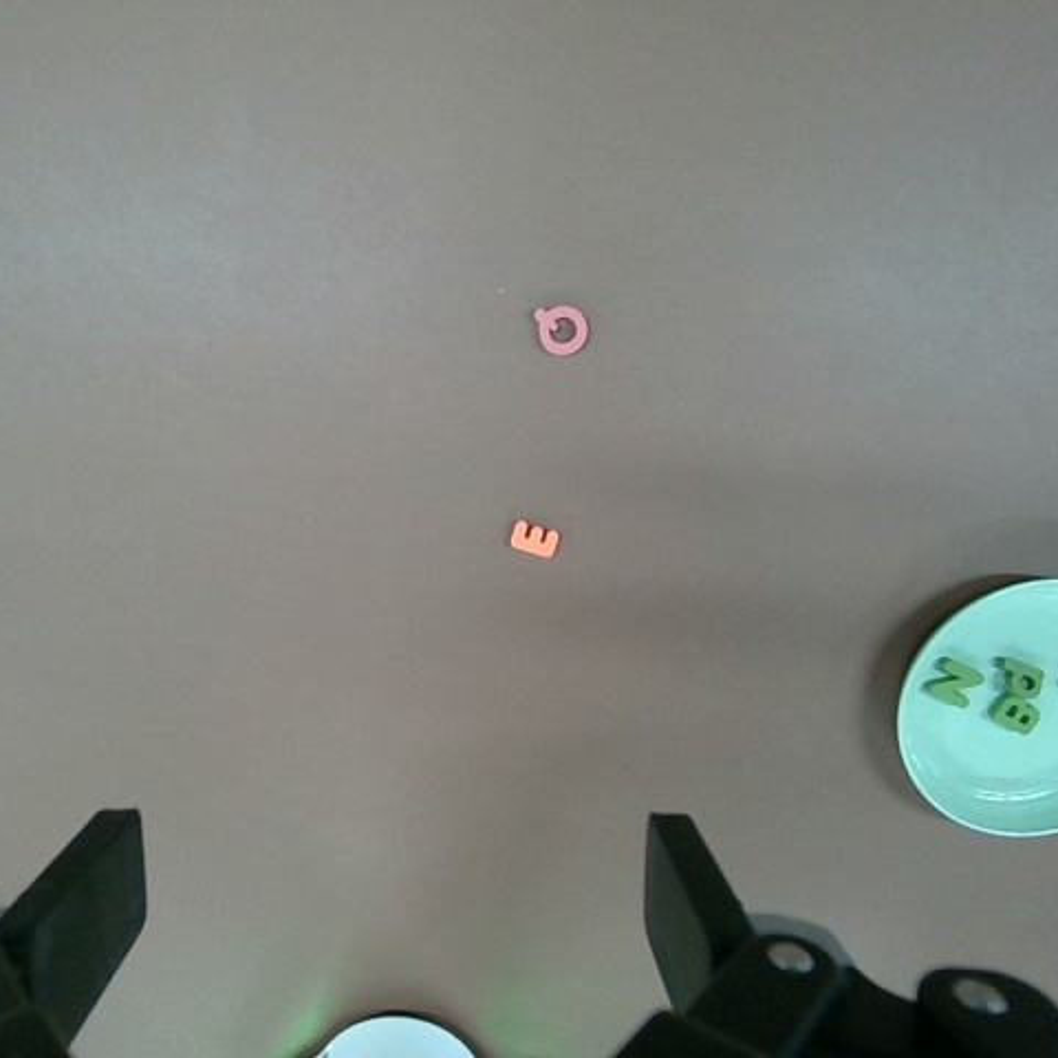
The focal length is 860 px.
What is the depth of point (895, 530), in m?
0.609
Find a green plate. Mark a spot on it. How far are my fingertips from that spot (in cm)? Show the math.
Where the fingertips would meet: pixel (394, 861), depth ~ 16.4 cm
Green plate: pixel (1030, 750), depth ~ 63.7 cm
Ahead = object depth - fingertip depth = 63.7 - 16.4 = 47.3 cm
Right of the fingertips ~ 44.8 cm
Down from the fingertips ~ 9.7 cm
Straight-line distance = sqrt(ahead**2 + right**2 + down**2) = sqrt(47.3**2 + 44.8**2 + 9.7**2) = 65.9 cm
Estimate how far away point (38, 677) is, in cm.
66.1
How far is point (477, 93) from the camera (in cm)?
55.6
